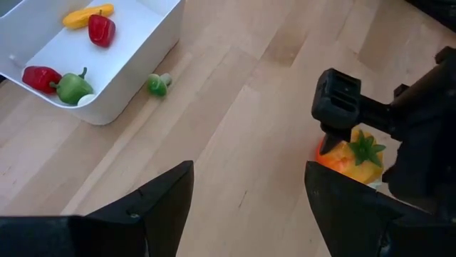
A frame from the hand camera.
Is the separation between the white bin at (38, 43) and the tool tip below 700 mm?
Yep

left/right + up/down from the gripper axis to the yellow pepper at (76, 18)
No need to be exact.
Left by 204 mm and up by 90 mm

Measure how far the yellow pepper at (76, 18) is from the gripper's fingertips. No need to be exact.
About 314 mm

